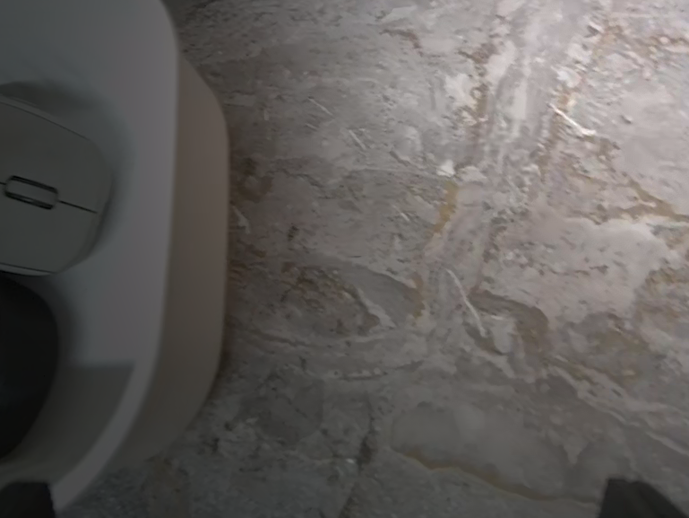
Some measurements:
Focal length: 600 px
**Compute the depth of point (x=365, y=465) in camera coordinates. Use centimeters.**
approximately 20.9 centimetres

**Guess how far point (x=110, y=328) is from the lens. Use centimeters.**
approximately 24.3 centimetres

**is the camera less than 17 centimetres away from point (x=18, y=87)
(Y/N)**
N

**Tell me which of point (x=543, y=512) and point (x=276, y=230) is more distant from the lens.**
point (x=276, y=230)

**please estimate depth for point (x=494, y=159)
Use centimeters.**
approximately 21.3 centimetres

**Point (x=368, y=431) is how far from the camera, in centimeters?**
approximately 21.0 centimetres

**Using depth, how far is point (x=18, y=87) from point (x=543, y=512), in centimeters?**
approximately 25.5 centimetres

